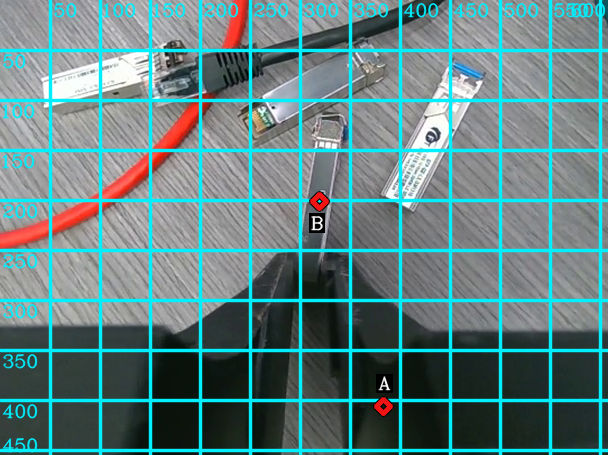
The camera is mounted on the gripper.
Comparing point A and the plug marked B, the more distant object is the plug marked B.
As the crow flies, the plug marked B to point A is 107 millimetres.
